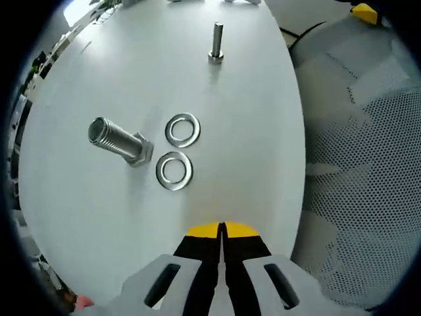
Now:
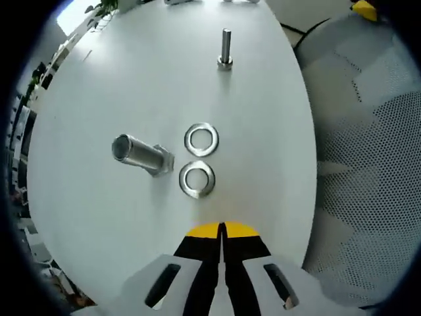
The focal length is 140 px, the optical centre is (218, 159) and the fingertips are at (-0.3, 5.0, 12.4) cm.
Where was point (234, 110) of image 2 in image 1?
[220, 103]
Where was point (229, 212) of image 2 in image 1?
[208, 206]
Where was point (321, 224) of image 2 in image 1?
[307, 225]
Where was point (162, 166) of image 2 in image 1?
[140, 155]
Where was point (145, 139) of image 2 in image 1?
[126, 128]
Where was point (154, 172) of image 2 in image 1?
[131, 160]
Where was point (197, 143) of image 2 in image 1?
[177, 133]
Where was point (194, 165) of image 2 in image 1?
[173, 155]
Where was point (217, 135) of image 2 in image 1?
[199, 127]
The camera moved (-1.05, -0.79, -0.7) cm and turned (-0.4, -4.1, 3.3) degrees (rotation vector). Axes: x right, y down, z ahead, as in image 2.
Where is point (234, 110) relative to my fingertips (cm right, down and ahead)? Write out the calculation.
Same point in image 1: (220, 103)
Lens distortion: small
Without the rotation = (220, 103) rotated by (0.4, 4.1, -3.3) degrees = (227, 101)
Shift in y = 101 - 110 = -9 px, too small to triangulate
Depth ≈ 15.2 cm
Right of the camera ≈ 1.8 cm
Down from the camera ≈ -5.7 cm
Offset = (right, down, depth) - fingertips = (1.8, -5.7, 15.2) - (-0.3, 5.0, 12.4) = (2.1, -10.7, 2.8) cm
Between the fingers? no
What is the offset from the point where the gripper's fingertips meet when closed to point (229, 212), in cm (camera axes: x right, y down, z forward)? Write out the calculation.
Same point in image 1: (208, 206)
Lens distortion: small
Without the rotation = (208, 206) rotated by (0.4, 4.1, -3.3) degrees = (221, 205)
Shift in x = 221 - 229 = -8 px, too small to triangulate
Depth ≈ 13.6 cm
Right of the camera ≈ 1.1 cm
Down from the camera ≈ 5.4 cm
Offset = (right, down, depth) - fingertips = (1.1, 5.4, 13.6) - (-0.3, 5.0, 12.4) = (1.4, 0.4, 1.2) cm
Between the fingers? maybe
